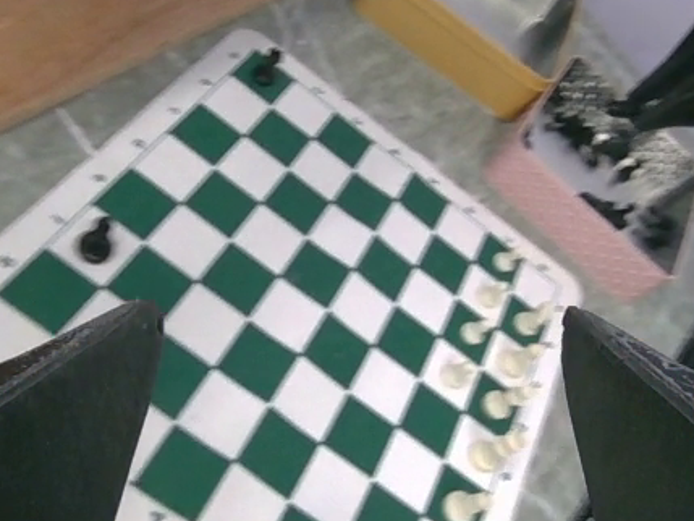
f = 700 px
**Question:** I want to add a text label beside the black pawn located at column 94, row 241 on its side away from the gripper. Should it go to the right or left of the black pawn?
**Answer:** left

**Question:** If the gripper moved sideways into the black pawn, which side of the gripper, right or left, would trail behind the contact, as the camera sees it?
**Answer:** right

